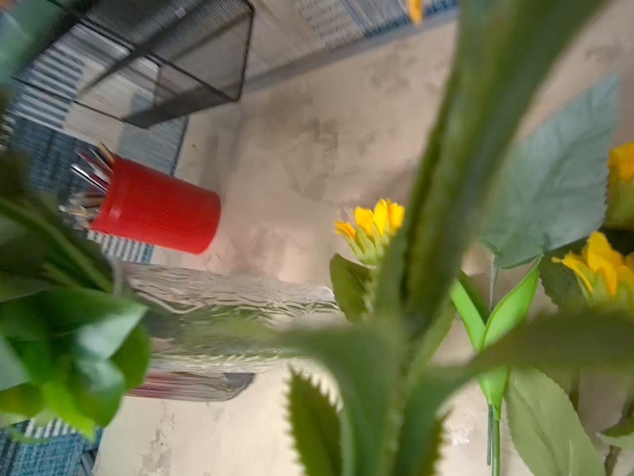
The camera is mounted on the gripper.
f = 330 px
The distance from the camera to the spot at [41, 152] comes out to 66 centimetres.
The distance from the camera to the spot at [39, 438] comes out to 70 centimetres.
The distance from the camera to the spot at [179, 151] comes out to 78 centimetres.
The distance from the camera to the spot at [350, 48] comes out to 43 centimetres.
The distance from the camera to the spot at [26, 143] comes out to 65 centimetres.
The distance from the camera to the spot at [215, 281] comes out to 26 centimetres.
